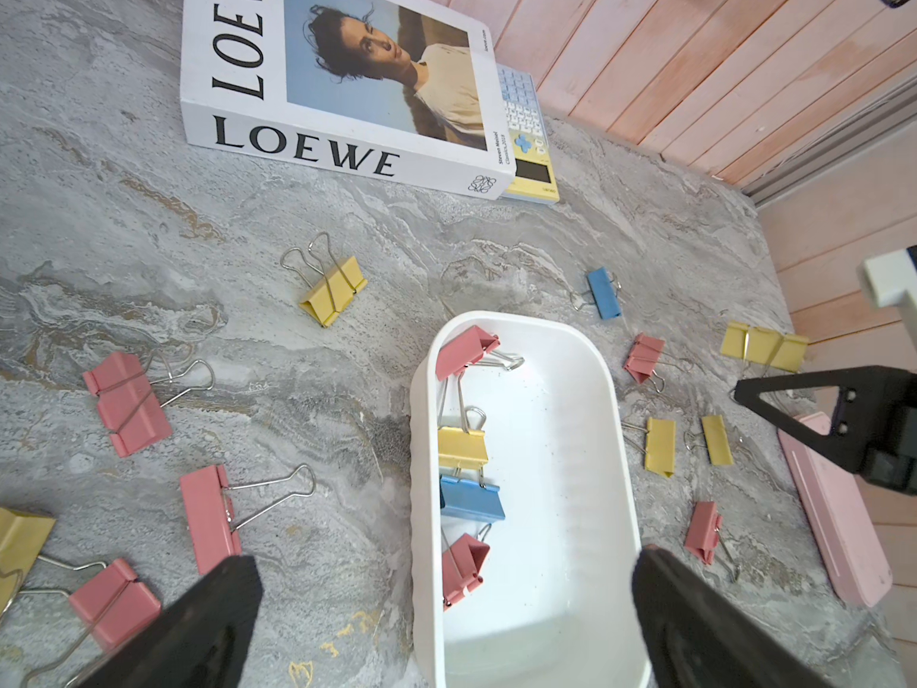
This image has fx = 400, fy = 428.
Aligning the fingers with the box located at (303,87), as seen in the wrist camera, takes a vertical move of 111 mm up.
Horizontally, the pink clip located at (113,602) is offset from the gripper to the left.
In the eye-in-hand camera, the up/down gap between the gripper's aim and the pink clip located at (113,602) is 113 mm down.
Lining my fingers up with the yellow binder clip located at (462,446) takes a sideways move of 12 mm right.
The arm's lateral step to align the jaws with the box located at (303,87) is 106 mm left.
Moving straight along its axis, the tool tip reaches the level of the box located at (303,87) after 284 mm.
